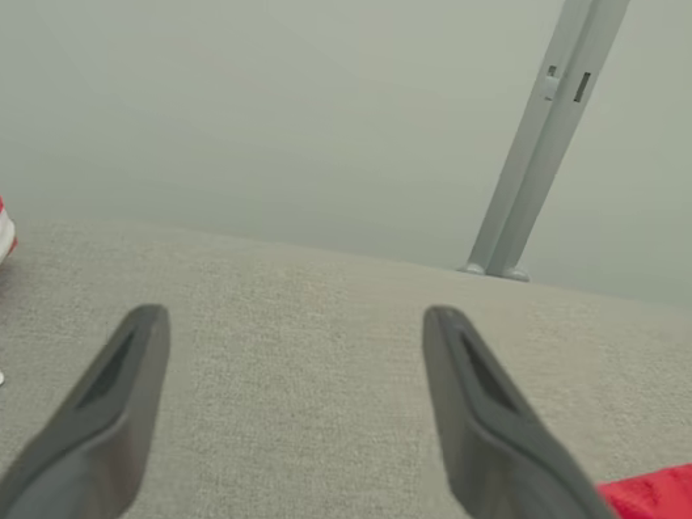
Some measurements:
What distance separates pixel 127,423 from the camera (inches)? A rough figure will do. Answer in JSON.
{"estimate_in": 3}
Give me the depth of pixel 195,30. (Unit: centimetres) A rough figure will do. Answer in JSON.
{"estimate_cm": 71}
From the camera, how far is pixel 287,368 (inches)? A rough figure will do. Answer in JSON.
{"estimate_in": 14}
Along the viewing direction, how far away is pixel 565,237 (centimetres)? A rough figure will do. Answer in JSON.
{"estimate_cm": 89}
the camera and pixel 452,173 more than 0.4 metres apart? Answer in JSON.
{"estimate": true}
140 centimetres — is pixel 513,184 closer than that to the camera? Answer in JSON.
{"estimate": true}
